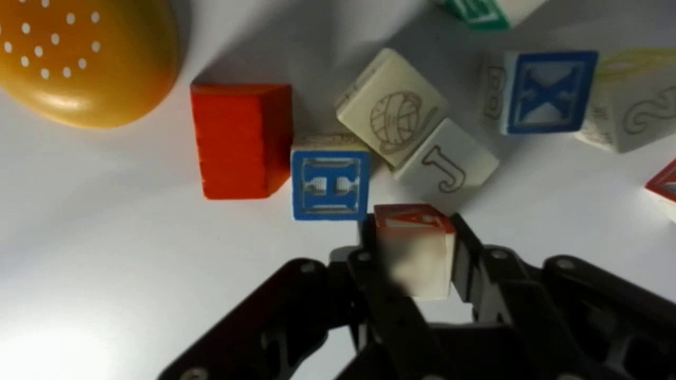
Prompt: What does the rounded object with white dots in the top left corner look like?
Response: It looks like the top of a toy burger bun.

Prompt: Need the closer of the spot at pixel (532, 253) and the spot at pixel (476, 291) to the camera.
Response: the spot at pixel (476, 291)

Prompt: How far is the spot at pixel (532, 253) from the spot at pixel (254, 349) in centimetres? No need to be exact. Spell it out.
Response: seventeen centimetres

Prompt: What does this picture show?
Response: A black gripper holds a block with a red top over a white surface, with other lettered blocks, a plain red block and a dotted yellow-orange object around it.

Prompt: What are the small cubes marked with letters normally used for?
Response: Stacking and learning letters

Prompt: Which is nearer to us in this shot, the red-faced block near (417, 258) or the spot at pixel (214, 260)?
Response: the red-faced block near (417, 258)

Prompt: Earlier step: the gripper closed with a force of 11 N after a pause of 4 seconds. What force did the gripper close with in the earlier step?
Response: 11 N

